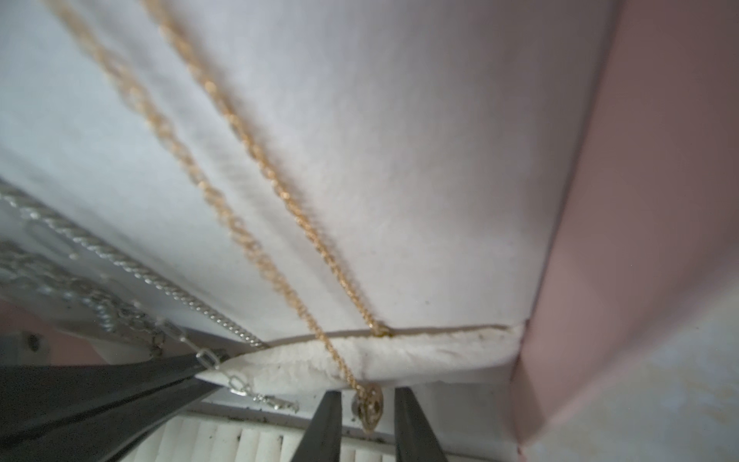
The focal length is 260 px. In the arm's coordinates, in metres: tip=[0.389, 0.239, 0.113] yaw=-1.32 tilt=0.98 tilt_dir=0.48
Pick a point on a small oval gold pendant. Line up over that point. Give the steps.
Small oval gold pendant: at (370, 406)
Spot straight below the gripper: (368, 393)
Gap right in the image ≈ 0.001 m
Gap up in the image ≈ -0.003 m
Image right, in the arm's axes = (cos(yaw), sin(yaw)) = (cos(-1.32), sin(-1.32)) = (0.248, -0.969)
Image up, in the arm's axes = (-sin(yaw), cos(yaw)) = (0.969, 0.248)
Move = gap right * image right + gap up * image up = 0.001 * (0.248, -0.969) + (-0.003) * (0.969, 0.248) = (-0.003, -0.002) m
New position = tip + move = (0.389, 0.239) + (-0.003, -0.002) = (0.386, 0.237) m
Distance to move = sqrt((-0.003)^2 + (-0.002)^2) = 0.004 m
Already lined up (within 0.02 m)? 0.004 < 0.02, so yes
